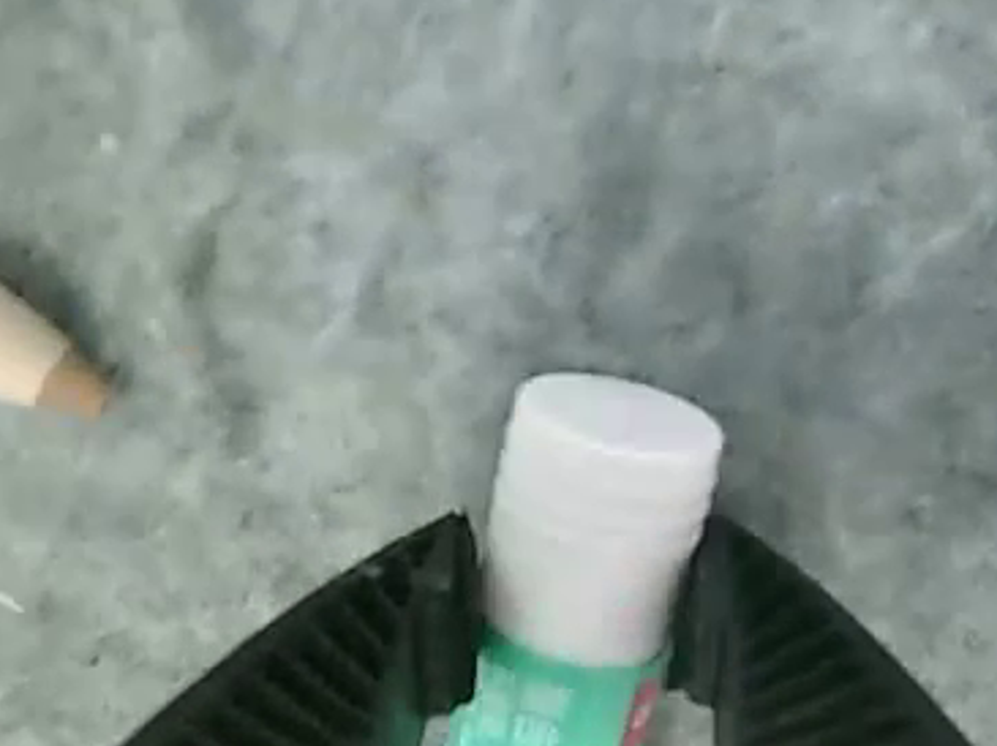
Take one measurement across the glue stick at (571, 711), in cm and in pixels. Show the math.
Physical span ≈ 1.7 cm
Edges: (474, 689), (644, 728)
Span in the image = √((644 − 474)² + (728 − 689)²) = 174 px
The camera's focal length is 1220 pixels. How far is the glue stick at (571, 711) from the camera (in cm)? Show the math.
Depth = focal length × physical span ÷ span in the image = 1220 × 1.7 ÷ 174 = 11.9 cm
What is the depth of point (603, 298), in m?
0.13
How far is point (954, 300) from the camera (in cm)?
12.7
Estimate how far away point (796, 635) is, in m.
0.11
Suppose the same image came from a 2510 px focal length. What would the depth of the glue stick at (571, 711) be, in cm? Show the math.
Depth = focal length × physical span ÷ span in the image = 2510 × 1.7 ÷ 174 = 24.5 cm
